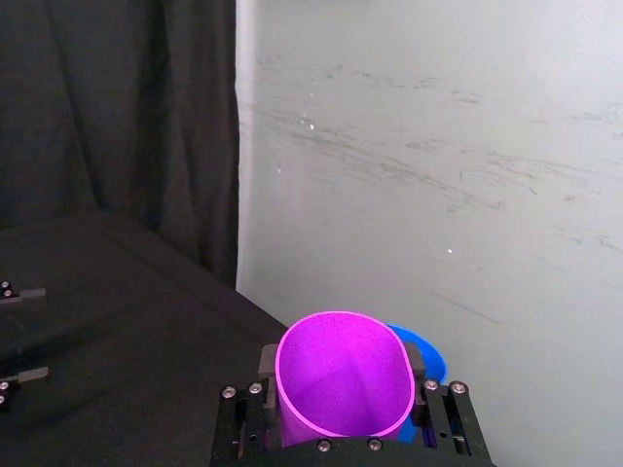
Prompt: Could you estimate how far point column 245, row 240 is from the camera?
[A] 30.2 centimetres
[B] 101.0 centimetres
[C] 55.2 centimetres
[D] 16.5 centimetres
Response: [B]

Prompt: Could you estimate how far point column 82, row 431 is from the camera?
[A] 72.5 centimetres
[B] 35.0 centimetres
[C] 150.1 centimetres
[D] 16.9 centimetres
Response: [B]

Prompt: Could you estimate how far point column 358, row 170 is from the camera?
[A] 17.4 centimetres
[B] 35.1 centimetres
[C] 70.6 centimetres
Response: [C]

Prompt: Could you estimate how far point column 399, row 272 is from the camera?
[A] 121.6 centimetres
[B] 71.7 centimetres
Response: [B]

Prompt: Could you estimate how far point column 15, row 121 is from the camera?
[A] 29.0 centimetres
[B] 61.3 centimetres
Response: [B]

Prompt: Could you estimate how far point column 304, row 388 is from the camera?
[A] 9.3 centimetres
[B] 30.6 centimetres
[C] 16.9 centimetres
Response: [C]

